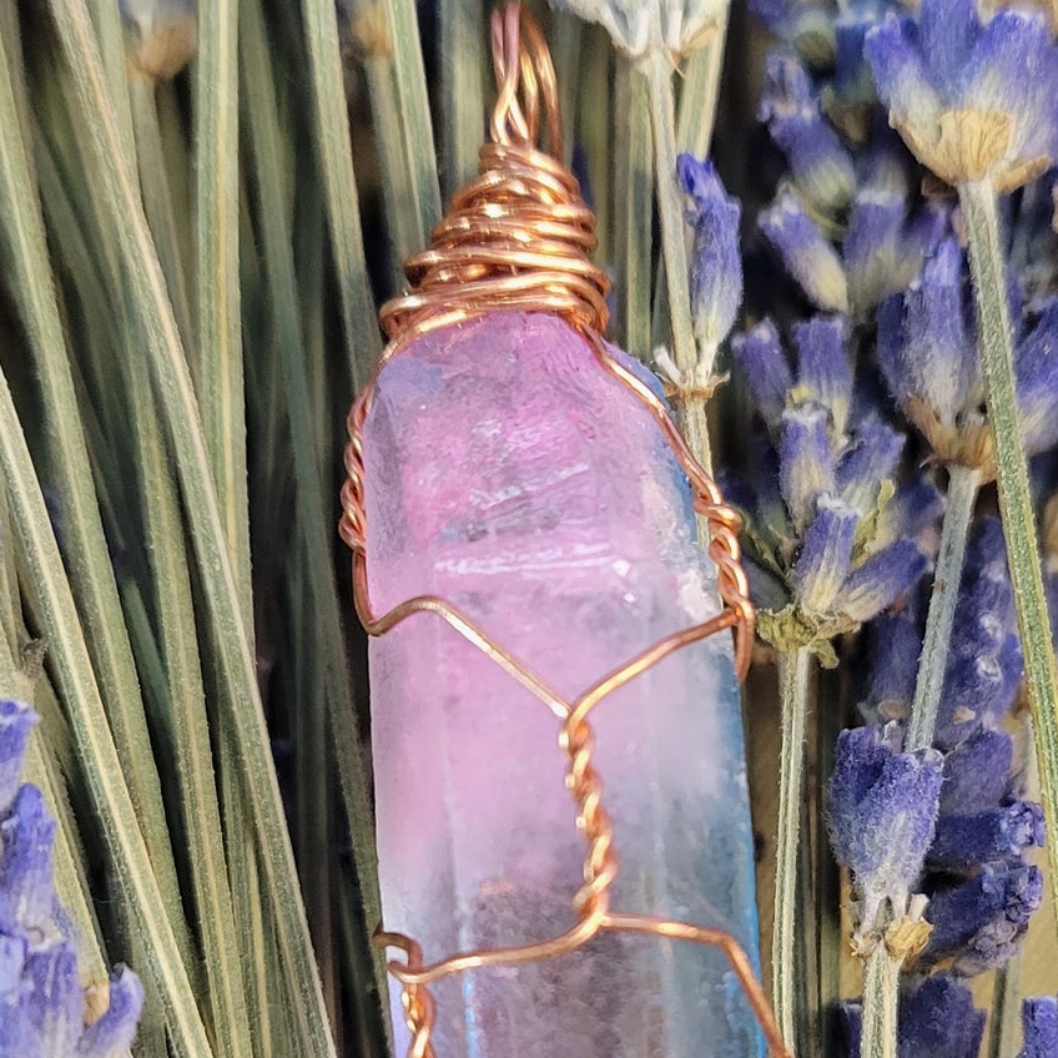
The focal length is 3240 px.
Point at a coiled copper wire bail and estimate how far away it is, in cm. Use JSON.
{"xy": [512, 208], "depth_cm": 12.7}
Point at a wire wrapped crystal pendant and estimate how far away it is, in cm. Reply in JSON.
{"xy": [554, 766], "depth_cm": 11.9}
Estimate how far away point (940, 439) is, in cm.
13.7
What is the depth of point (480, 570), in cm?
12.1
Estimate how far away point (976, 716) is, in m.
0.137
